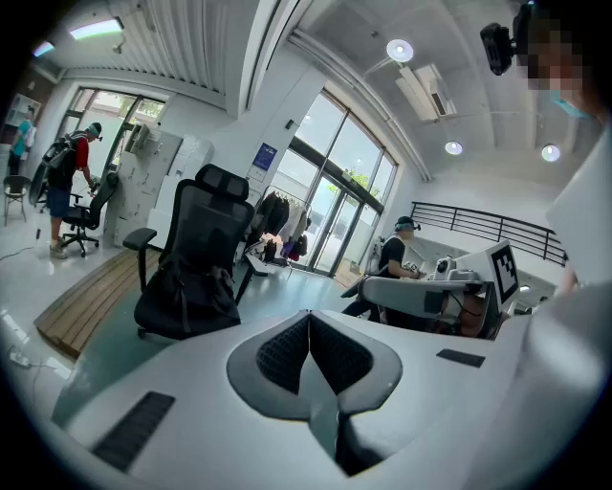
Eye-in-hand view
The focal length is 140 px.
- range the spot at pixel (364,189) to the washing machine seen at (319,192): Not in the image.
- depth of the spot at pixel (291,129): 240 centimeters.
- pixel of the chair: (203,229)
